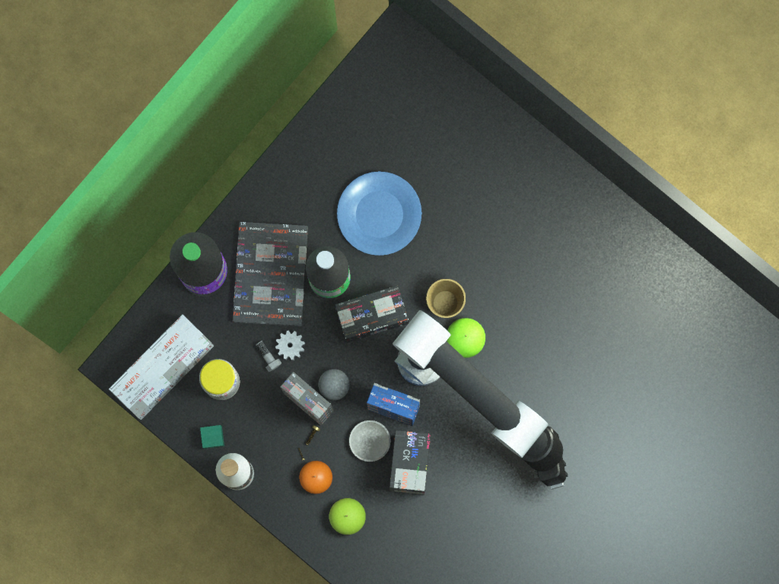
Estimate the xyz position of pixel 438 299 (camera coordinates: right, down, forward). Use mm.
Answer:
(90, 13, 5026)

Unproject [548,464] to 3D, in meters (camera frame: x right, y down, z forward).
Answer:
(0.278, 0.301, 4.782)

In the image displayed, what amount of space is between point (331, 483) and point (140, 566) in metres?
1.012

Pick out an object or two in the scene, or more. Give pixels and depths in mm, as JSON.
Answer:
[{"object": "block", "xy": [212, 436], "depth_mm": 4968}, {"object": "gear", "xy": [292, 350], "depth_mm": 5000}]

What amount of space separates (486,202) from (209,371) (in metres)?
0.606

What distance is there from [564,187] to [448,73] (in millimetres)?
303

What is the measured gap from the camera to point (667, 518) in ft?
16.345

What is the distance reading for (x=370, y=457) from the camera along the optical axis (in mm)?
4986

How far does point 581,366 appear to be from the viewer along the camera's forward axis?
5014mm

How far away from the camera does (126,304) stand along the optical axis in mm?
5915

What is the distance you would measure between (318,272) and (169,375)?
35.7cm

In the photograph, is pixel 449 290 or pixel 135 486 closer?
pixel 449 290

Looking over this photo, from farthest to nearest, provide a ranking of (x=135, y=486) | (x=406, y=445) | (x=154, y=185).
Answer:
(x=135, y=486), (x=154, y=185), (x=406, y=445)

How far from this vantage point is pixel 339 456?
4.999 m

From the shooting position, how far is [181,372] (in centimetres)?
494.6

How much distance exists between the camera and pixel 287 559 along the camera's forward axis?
585.1 cm

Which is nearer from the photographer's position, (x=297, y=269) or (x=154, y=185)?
(x=297, y=269)

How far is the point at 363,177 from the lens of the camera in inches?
198.43
